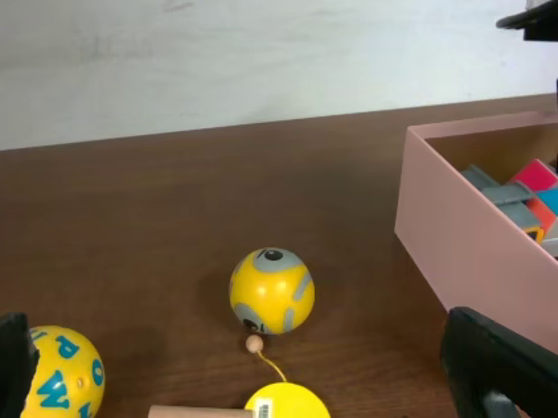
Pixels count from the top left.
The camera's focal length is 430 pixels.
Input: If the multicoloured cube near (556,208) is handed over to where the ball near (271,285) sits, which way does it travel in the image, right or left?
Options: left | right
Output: left
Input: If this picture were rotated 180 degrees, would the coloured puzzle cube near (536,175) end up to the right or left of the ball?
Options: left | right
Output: left
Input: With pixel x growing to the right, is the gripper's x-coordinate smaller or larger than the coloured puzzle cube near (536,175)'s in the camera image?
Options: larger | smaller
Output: smaller
